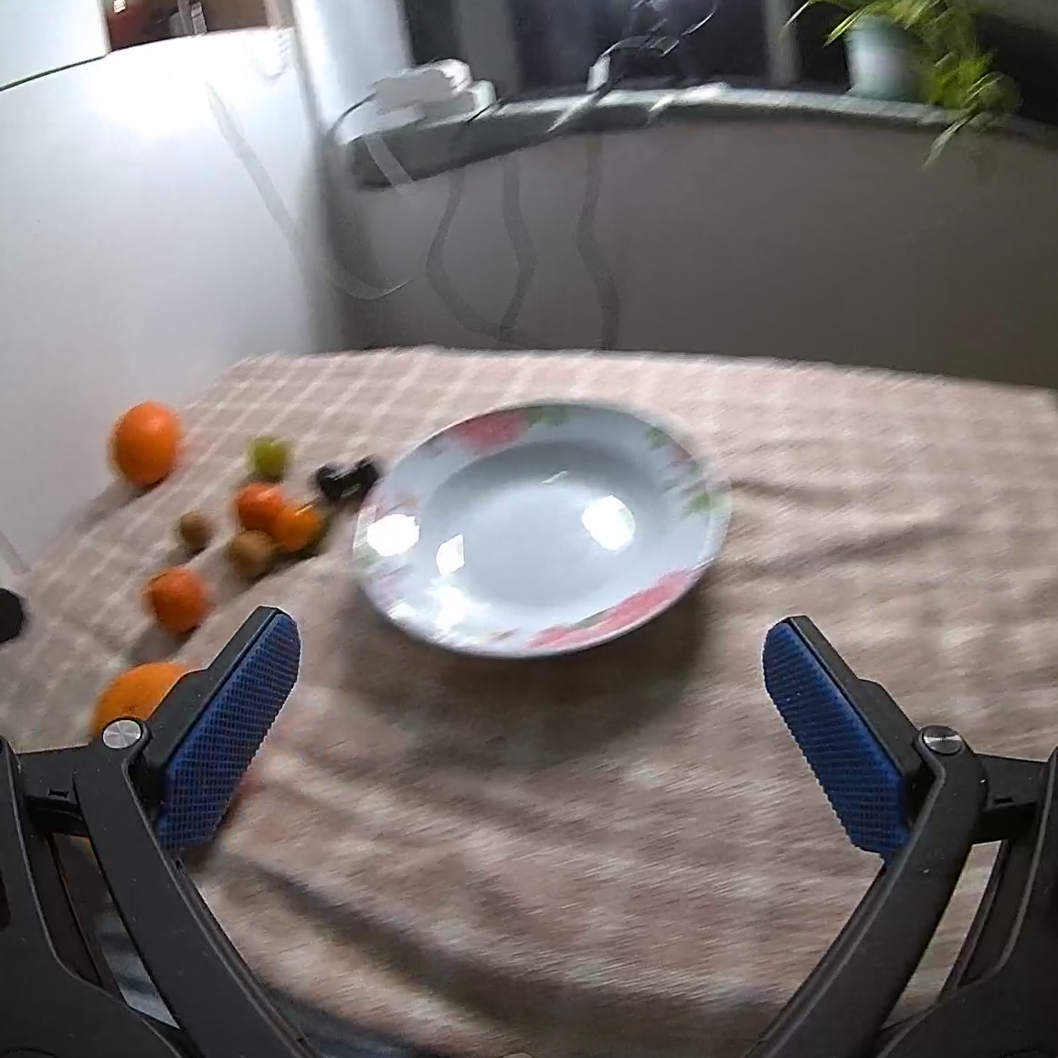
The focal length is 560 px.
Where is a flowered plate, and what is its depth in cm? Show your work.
Location: (541, 528)
Edge pixels: (358, 565), (724, 494)
Size in the image = sqrt((724 - 358)^2 + (565 - 494)^2) = 373 px
Real size ≈ 17.7 cm
Distance from the camera = focal length * real size / size in the image = 560 * 17.7 / 373 = 26.6 cm
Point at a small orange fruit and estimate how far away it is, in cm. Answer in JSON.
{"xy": [145, 438], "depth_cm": 38.6}
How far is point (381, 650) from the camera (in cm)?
24.8
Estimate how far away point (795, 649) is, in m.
0.092
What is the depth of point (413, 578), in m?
0.268
